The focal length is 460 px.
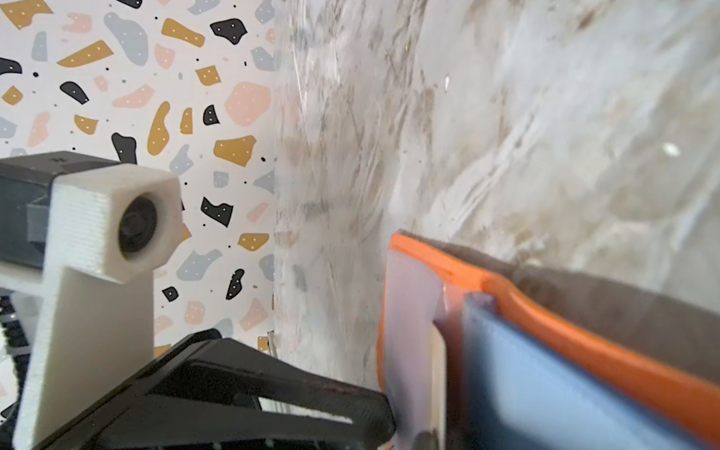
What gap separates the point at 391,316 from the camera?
16.8cm

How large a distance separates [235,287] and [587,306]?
67.3cm

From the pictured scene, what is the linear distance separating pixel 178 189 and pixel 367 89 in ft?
0.276

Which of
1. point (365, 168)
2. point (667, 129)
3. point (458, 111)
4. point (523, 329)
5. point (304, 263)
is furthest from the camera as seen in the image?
point (304, 263)

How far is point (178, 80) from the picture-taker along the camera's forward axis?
0.650 meters

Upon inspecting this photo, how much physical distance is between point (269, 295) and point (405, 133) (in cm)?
59.4

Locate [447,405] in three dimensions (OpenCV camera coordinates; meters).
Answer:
(0.022, 0.041, 0.113)

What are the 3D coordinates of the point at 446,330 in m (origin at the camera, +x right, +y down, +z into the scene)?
(0.024, 0.026, 0.120)

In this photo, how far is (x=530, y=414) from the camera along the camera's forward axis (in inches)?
3.12

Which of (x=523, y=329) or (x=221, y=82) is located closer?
(x=523, y=329)

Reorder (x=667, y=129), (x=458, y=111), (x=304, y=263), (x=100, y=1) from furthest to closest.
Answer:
(x=100, y=1) > (x=304, y=263) > (x=458, y=111) > (x=667, y=129)

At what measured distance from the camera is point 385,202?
181mm

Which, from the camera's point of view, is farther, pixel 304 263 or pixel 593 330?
pixel 304 263

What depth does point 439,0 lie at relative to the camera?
0.129 meters

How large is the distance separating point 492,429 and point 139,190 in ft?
0.416

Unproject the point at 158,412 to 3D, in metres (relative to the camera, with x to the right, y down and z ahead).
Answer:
(-0.061, 0.054, 0.163)

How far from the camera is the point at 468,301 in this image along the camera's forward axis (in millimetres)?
102

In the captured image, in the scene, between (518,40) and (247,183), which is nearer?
(518,40)

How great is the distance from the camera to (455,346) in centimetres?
11.4

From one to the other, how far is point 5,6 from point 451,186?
68.0cm

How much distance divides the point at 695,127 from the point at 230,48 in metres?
0.673

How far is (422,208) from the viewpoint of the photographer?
146 mm

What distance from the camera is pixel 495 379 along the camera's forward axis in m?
0.090
